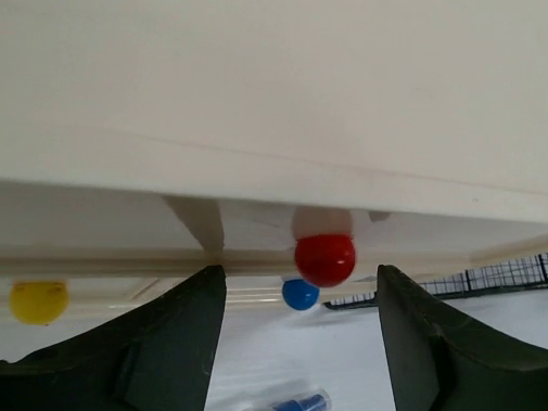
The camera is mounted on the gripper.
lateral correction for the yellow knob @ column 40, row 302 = Left.
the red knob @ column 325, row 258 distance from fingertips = 1 in.
